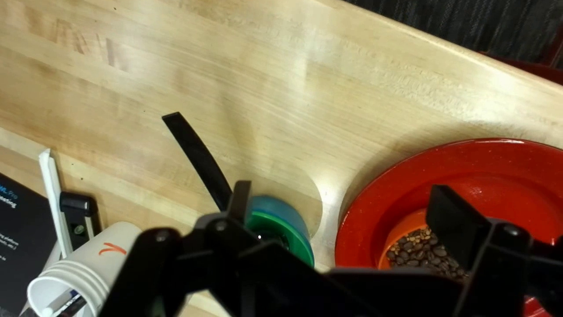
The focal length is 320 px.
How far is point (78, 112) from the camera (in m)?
0.369
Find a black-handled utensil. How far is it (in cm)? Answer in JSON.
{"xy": [197, 159], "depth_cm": 26.3}
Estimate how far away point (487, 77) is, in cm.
26.8
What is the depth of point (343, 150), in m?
0.320
